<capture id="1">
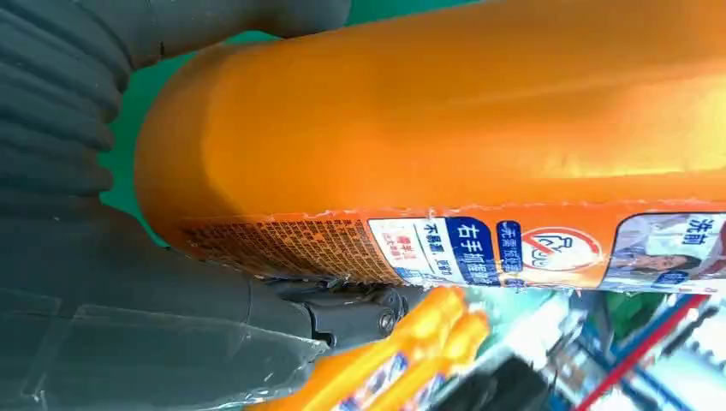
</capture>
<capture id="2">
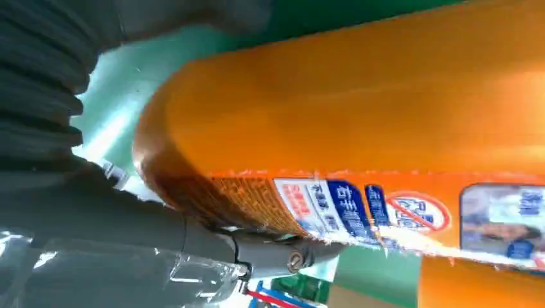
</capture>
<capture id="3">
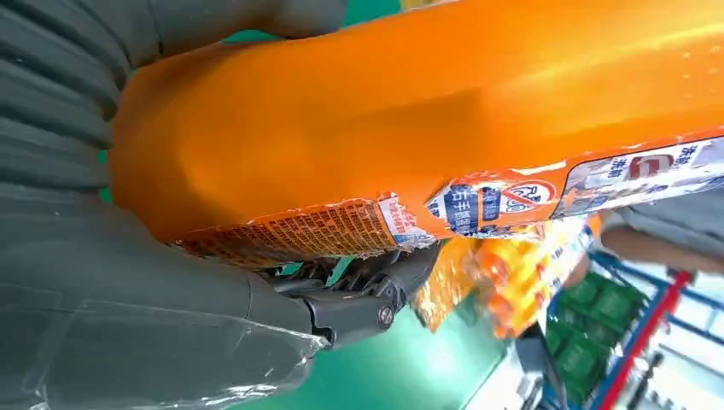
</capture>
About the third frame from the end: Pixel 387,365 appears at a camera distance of 38 cm.
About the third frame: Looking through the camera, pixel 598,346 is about 249 cm away.
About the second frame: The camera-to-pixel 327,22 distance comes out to 10 cm.
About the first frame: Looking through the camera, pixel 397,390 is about 45 cm away.
